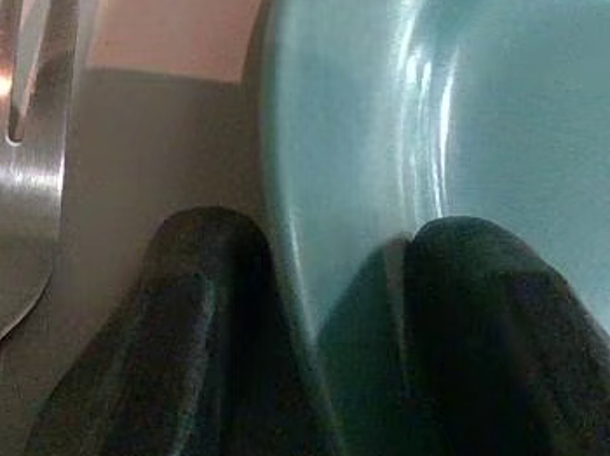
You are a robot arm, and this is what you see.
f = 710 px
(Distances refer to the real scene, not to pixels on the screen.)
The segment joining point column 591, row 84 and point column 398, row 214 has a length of 5.7 centimeters.
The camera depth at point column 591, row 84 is 13.0 centimeters.
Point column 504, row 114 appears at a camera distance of 12.1 centimeters.
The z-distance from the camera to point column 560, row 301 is 7.5 centimeters.
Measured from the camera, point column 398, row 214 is 9.8 centimeters away.
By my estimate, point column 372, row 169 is 9.6 centimeters from the camera.
